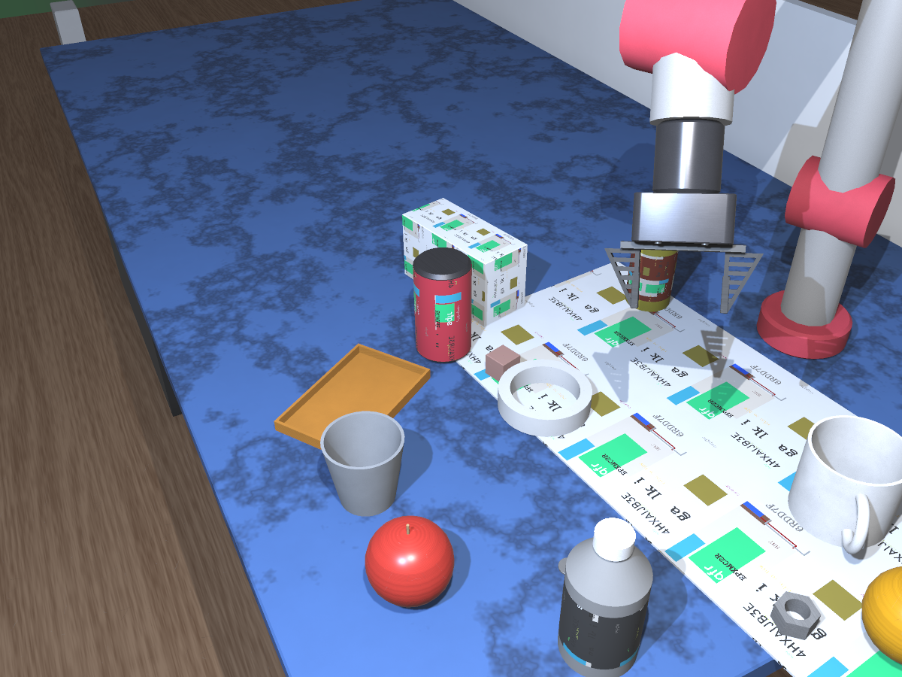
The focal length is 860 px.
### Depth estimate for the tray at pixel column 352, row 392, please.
Roughly 97.1 centimetres.

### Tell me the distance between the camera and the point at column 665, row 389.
I'd estimate 97.2 centimetres.

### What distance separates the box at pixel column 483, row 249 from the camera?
Close to 104.0 centimetres.

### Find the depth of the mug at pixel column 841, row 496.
Looks like 76.1 centimetres.

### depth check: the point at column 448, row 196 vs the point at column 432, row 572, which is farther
That's the point at column 448, row 196.

